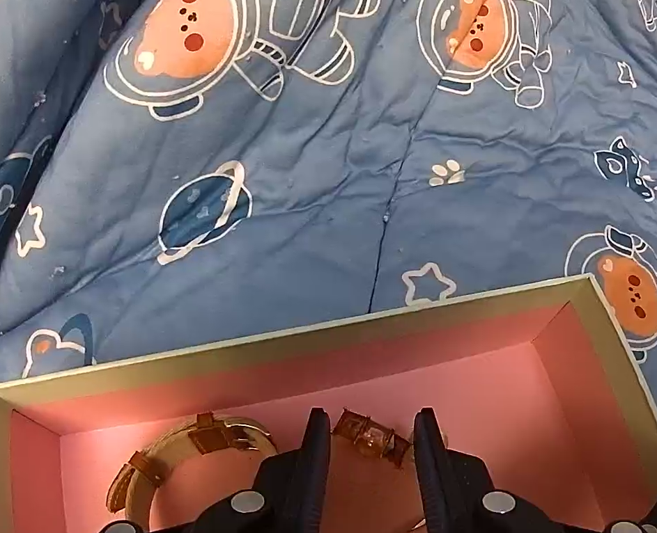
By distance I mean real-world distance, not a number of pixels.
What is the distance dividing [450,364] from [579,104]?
204 mm

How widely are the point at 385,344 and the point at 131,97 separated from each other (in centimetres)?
12.9

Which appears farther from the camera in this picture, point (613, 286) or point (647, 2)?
point (647, 2)

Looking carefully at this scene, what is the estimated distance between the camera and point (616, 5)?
0.734ft

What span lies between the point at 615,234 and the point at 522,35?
0.124m

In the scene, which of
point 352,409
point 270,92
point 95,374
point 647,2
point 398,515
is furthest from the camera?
point 647,2

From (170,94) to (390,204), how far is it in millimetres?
109

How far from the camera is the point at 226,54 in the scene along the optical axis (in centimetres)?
14.6

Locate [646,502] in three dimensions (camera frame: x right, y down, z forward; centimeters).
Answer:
(10.1, 7.4, 9.3)

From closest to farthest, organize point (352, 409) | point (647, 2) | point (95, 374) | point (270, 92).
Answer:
point (95, 374), point (352, 409), point (270, 92), point (647, 2)

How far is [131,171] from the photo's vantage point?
0.508ft

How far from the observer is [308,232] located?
0.185 m

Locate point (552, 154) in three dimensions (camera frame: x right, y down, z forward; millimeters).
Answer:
(131, -70, 225)

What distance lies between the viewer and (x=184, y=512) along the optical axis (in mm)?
118

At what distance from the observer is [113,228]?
164 millimetres

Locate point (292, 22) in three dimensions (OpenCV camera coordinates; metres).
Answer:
(-0.016, -0.096, 0.149)

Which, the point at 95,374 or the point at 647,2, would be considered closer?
the point at 95,374

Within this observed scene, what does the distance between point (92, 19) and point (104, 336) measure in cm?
14.1

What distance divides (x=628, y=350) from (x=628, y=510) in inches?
2.31

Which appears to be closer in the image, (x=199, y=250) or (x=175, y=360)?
(x=175, y=360)

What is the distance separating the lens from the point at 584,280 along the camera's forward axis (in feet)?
0.396

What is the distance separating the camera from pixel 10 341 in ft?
0.476

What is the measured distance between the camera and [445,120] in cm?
20.9
